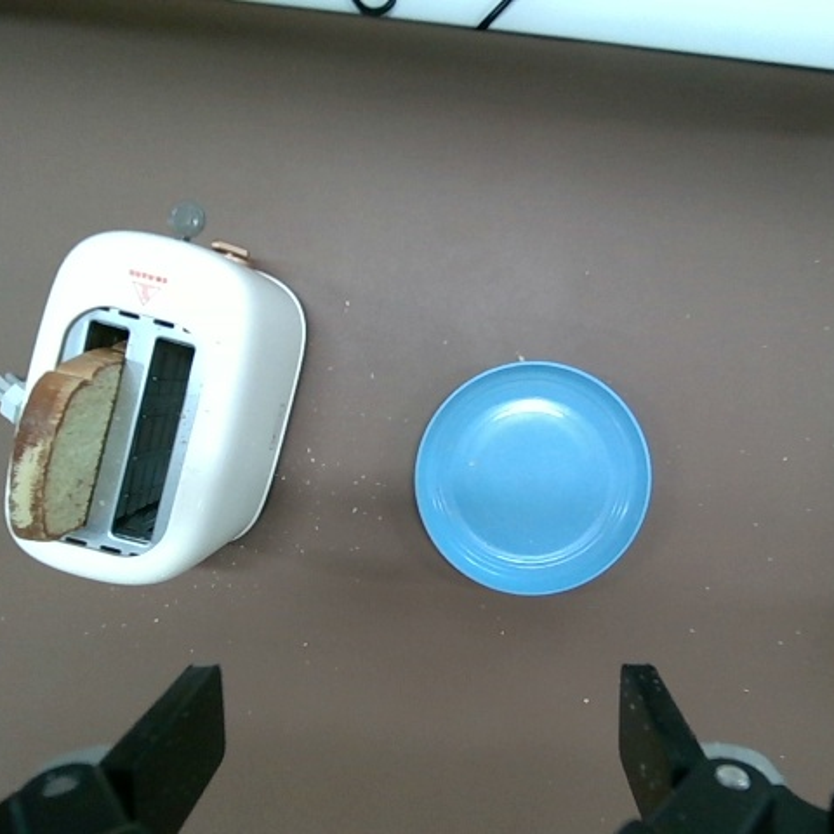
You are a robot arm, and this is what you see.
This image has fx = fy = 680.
If the white toaster were shoved to the left across the picture, would it head toward the edge or the middle? Answer in JSON.

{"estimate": "the edge"}

Which way should the camera pan to bring the white toaster to the centre of the view, right or left? Answer in JSON.

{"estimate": "left"}

